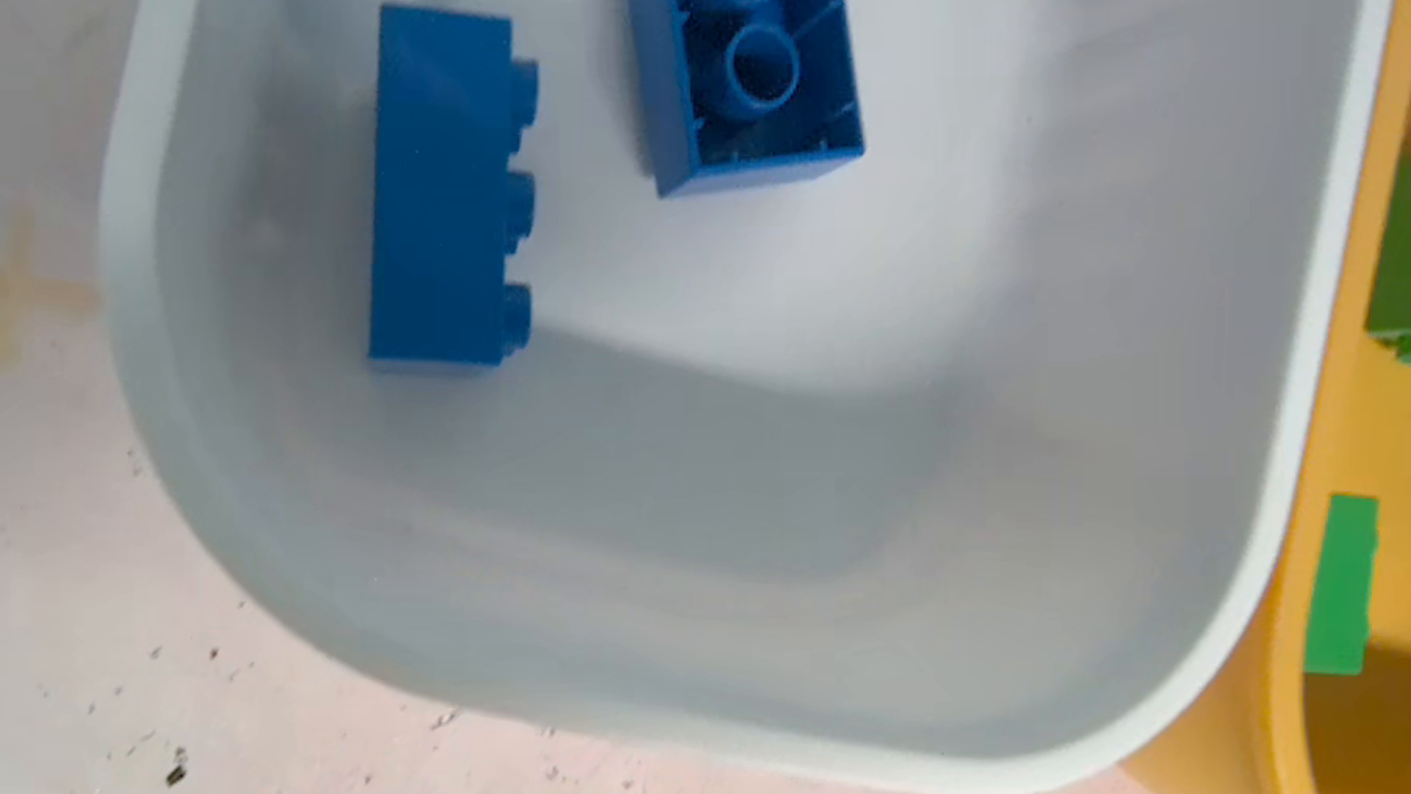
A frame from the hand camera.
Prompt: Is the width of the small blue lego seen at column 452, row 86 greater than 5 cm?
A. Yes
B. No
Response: B. No

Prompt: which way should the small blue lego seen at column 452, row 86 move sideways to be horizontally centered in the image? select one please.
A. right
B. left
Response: A. right

